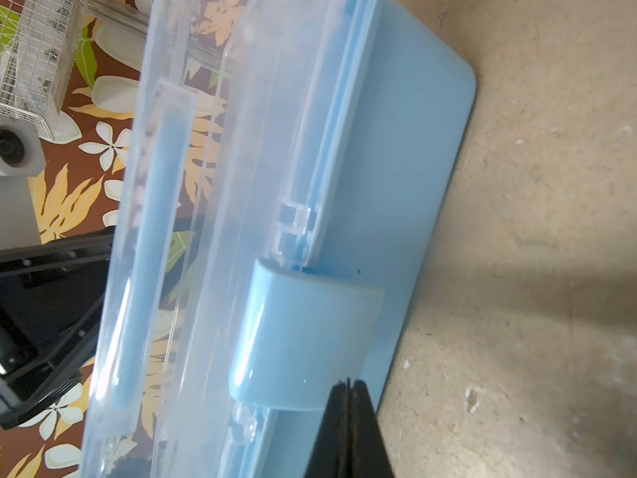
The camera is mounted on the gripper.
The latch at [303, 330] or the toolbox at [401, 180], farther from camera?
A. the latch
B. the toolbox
B. the toolbox
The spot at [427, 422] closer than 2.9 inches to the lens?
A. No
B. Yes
A. No
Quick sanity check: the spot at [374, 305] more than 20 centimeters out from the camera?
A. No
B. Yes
A. No
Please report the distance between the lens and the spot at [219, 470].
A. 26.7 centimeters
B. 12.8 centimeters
B. 12.8 centimeters
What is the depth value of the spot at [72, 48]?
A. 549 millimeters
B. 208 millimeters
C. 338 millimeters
A. 549 millimeters
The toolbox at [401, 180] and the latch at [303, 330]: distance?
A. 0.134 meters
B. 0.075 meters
B. 0.075 meters
